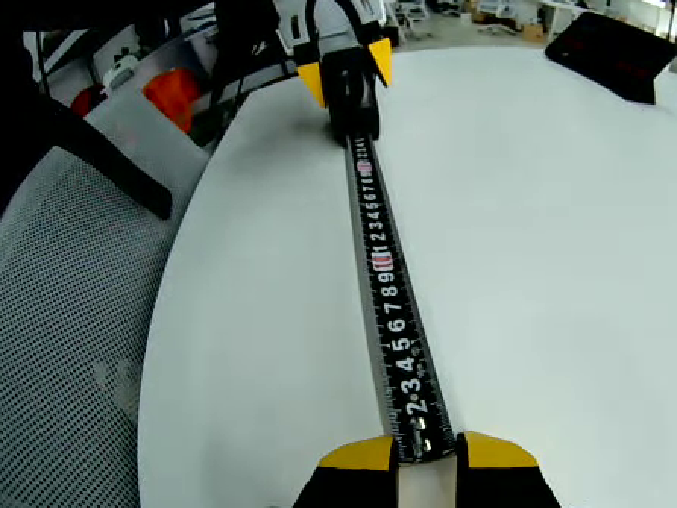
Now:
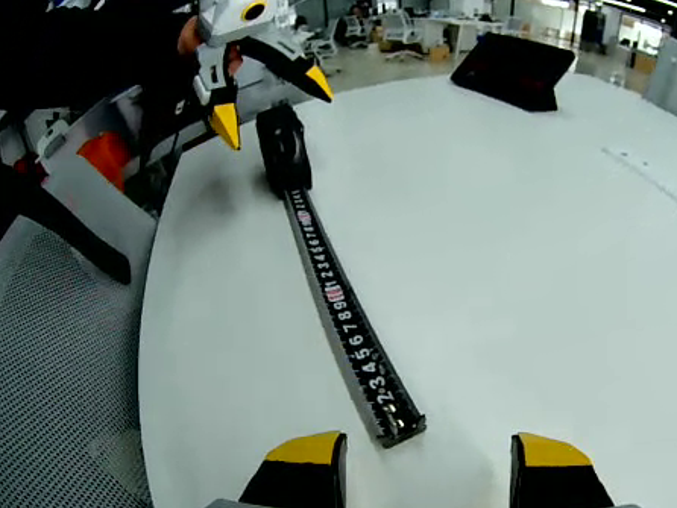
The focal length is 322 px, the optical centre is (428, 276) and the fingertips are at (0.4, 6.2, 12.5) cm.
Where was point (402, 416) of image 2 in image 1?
[431, 436]
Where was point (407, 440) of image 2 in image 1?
[430, 463]
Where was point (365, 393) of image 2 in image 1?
[392, 396]
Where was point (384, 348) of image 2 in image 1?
[428, 341]
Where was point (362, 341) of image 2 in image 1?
[403, 328]
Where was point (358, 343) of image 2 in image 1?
[399, 330]
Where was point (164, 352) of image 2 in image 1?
[186, 298]
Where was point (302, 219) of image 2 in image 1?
[362, 169]
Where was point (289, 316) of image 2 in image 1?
[324, 280]
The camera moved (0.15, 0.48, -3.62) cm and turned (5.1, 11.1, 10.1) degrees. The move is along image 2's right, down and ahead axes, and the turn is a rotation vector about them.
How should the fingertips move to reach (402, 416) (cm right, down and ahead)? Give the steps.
In image 1: (431, 436)
Lens distortion: noticeable, but triangulation still works here
Without the rotation = (431, 436) rotated by (-5.1, -11.1, -10.1) degrees = (399, 477)
Shift in y = 477 - 416 = 61 px
Pixels from centre = 477 - 276 = 201 px
Depth = (focal length × move down - pixels from centre × move ahead) / shift = (322 × 0.48 - 201 × (-3.62)) / 61 = (154.56 - (-727.62)) / 61 = 882.18 / 61 = 14.5 cm
Right of the camera ≈ -1.3 cm
Down from the camera ≈ 6.8 cm
Offset = (right, down, depth) - fingertips = (-1.3, 6.8, 14.5) - (0.4, 6.2, 12.5) = (-1.7, 0.6, 2.0) cm
Would the fingertips close on that exact spot? no
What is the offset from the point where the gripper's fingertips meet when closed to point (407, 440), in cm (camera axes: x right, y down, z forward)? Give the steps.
In image 1: (430, 463)
Lens distortion: noticeable, but triangulation still works here
Without the rotation = (430, 463) rotated by (-5.1, -11.1, -10.1) degrees = (403, 507)
Shift in y = 507 - 440 = 67 px
Pixels from centre = 507 - 276 = 231 px
Depth = (focal length × move down - pixels from centre × move ahead) / shift = (322 × 0.48 - 231 × (-3.62)) / 67 = (154.56 - (-836.22)) / 67 = 990.78 / 67 = 14.8 cm
Right of the camera ≈ -1.1 cm
Down from the camera ≈ 8.3 cm
Offset = (right, down, depth) - fingertips = (-1.1, 8.3, 14.8) - (0.4, 6.2, 12.5) = (-1.5, 2.1, 2.3) cm
Would the fingertips close on that exact spot? no
